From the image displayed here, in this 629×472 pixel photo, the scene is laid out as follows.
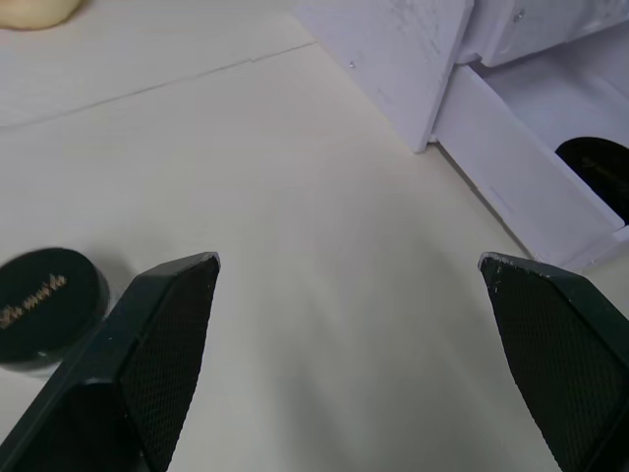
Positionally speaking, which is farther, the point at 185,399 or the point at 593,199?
the point at 593,199

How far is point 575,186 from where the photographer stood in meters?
0.172

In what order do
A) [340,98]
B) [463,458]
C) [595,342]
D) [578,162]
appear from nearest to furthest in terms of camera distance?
[595,342]
[463,458]
[578,162]
[340,98]

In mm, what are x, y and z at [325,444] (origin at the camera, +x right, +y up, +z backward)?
(5, -87, -159)

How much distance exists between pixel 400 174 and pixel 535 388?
7.17 inches

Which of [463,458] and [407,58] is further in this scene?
[407,58]

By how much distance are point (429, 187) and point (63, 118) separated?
0.842ft

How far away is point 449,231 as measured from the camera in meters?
0.221

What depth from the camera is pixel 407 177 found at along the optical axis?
0.244 metres

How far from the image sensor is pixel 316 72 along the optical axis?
306 mm

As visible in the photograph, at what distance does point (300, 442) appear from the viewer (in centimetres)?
15.8

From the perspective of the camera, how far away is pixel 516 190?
20.3cm

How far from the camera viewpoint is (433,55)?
20.5cm

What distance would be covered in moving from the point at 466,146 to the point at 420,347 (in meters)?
0.120

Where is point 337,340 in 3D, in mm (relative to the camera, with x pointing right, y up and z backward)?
(11, -51, -185)

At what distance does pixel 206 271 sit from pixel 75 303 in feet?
0.332

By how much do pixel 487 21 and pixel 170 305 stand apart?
0.186 metres

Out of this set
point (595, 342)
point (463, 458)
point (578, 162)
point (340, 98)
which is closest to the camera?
point (595, 342)

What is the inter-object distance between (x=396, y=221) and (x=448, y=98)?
0.077m

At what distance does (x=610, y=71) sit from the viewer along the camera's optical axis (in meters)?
0.265

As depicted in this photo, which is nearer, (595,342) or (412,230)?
(595,342)

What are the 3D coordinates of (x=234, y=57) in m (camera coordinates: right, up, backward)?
(-0.066, 0.146, -0.315)

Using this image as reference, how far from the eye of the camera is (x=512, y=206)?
0.686ft
